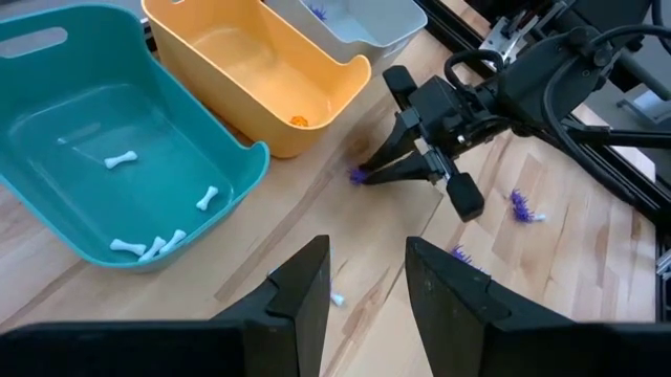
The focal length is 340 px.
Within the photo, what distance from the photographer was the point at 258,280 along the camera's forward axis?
0.30 m

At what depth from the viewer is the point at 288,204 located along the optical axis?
13.68 inches

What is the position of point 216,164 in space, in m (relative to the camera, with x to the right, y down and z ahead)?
(-0.118, -0.026, 0.329)

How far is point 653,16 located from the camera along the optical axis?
0.985 feet

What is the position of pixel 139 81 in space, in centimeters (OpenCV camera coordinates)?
(-19.2, -10.7, 32.6)

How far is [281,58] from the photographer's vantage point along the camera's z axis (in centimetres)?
41.9

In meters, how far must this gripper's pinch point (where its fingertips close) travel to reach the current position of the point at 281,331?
0.06

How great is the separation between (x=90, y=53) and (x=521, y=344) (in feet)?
1.22

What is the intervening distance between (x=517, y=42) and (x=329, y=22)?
14.56 inches

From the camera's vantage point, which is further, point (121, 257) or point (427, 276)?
point (121, 257)

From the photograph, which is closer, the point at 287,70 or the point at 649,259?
the point at 287,70

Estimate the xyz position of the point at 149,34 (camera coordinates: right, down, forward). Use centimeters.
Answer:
(-18.5, -15.4, 32.9)

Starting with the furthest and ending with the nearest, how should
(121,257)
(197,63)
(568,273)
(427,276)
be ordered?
1. (568,273)
2. (197,63)
3. (121,257)
4. (427,276)

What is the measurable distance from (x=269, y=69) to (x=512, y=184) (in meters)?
0.37

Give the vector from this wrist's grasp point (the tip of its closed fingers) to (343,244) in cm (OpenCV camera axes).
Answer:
(-0.5, 3.5, 24.2)

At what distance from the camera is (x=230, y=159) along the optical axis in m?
0.31

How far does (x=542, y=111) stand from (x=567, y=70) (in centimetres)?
3.3

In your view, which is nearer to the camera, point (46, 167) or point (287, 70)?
point (46, 167)

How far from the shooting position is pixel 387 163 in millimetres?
392

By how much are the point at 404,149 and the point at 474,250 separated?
15.6 centimetres

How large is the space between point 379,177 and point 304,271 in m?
0.31

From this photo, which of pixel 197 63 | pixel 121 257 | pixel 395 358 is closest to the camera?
pixel 121 257

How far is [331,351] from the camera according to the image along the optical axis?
0.30 meters

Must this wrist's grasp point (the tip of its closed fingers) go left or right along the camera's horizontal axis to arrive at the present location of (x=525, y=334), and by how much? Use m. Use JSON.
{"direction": "right", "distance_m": 0.017}

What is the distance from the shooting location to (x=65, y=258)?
257mm

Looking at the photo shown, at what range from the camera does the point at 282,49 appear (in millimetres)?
411

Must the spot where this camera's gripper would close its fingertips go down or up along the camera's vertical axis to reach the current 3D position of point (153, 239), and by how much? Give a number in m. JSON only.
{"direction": "down", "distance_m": 0.021}
